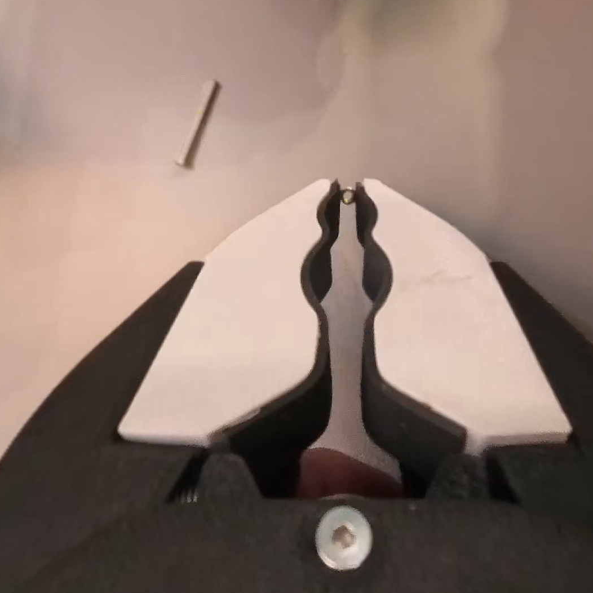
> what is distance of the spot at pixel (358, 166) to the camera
16.2 centimeters.
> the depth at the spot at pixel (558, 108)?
14.3 centimeters.
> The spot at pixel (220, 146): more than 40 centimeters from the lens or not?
No.
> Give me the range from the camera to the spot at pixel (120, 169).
18.5 centimeters.
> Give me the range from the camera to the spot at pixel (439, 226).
10.0 centimeters.
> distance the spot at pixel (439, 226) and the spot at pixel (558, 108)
9.0 centimeters.
